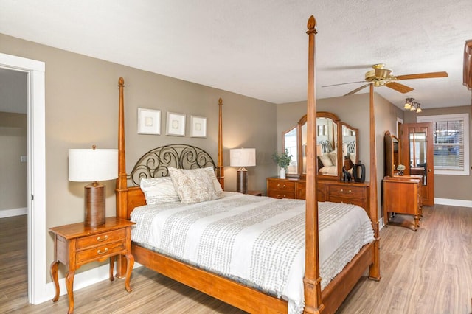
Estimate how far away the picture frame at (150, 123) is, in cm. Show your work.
Endpoints: (149, 108), (149, 134)
Real size: about 33.2 cm
Size in the image = 134 - 108 = 26 px
Focal length: about 280 px
Depth = focal length * real size / size in the image = 280 * 33.2 / 26 = 357.5 cm
